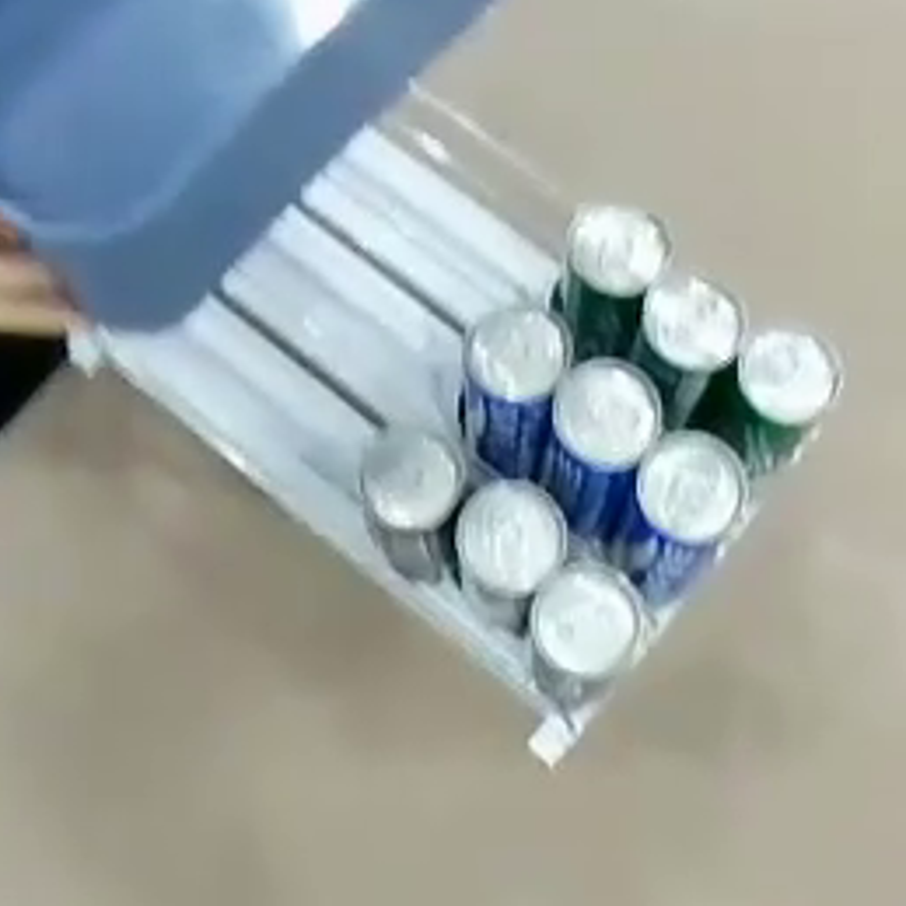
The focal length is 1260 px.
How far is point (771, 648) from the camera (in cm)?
70.1
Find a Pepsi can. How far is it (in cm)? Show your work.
Position in the image: (519, 348)
Edge pixels: (464, 384), (550, 397)
Apparent span = √((550 - 464)² + (397 - 384)²) = 87 px
Actual span ≈ 4.2 cm
Distance from the camera = focal length × actual span / apparent span = 1260 × 4.2 / 87 = 60.8 cm
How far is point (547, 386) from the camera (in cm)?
58.6
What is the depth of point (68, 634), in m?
0.713
